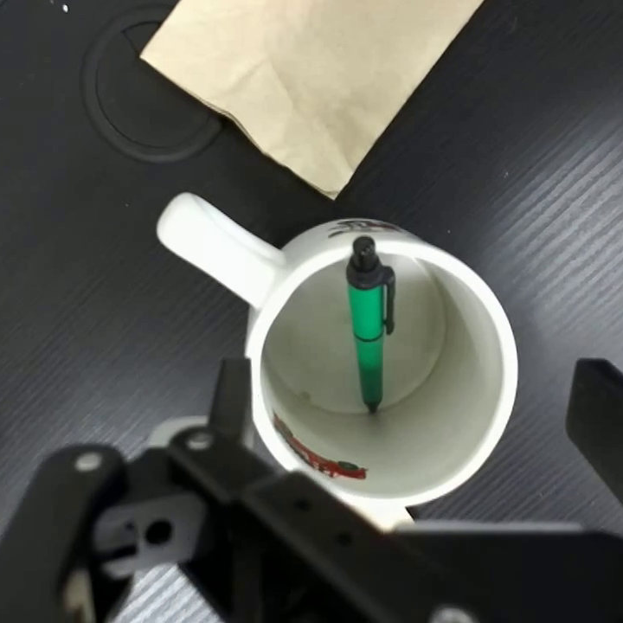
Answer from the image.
Out of the green pen seen at (369,275) and the white mug seen at (392,457), the one further from the camera is the white mug.
At its longest, the handle seen at (200,232) measures roughly 1.8 in.
